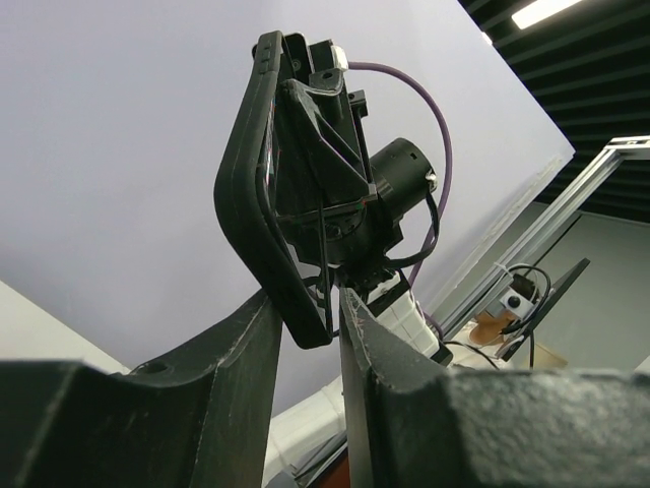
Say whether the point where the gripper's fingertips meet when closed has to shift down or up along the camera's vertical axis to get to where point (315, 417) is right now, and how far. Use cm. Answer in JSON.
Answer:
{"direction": "down", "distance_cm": 19.8}

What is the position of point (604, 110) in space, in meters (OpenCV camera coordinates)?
(1.816, -0.889, 2.542)

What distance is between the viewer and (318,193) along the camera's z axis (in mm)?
214

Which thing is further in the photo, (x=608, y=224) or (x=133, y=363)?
(x=608, y=224)

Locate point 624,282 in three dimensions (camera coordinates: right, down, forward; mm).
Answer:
(2095, 233, 2745)

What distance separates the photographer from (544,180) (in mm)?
873

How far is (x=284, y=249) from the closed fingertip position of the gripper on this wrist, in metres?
0.042

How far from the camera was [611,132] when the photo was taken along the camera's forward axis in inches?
103.42

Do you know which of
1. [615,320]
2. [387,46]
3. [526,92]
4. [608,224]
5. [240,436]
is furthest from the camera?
[608,224]

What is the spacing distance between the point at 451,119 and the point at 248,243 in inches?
31.18

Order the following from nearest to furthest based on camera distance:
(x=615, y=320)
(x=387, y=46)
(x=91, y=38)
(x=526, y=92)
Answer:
(x=91, y=38), (x=387, y=46), (x=526, y=92), (x=615, y=320)

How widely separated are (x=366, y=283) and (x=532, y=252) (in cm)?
55.3

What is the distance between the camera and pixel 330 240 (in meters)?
0.309

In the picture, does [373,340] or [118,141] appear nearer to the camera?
[373,340]

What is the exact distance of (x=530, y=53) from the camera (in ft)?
8.440

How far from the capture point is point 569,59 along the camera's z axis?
2.422 meters

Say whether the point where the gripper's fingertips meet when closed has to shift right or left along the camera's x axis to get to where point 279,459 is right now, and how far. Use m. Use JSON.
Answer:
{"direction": "left", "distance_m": 0.048}

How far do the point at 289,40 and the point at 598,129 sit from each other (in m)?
3.154

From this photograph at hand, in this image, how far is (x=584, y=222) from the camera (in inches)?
136.94

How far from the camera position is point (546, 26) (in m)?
2.351

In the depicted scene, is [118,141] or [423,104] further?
[423,104]

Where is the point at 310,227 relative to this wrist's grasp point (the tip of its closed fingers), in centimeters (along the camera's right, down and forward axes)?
(-0.2, -3.0, 8.8)

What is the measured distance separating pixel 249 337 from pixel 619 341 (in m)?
3.093

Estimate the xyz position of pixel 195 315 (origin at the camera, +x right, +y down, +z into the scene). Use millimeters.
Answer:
(-249, 131, 779)

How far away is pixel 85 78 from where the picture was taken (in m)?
0.662

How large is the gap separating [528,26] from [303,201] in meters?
2.878

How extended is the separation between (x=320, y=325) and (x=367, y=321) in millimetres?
30
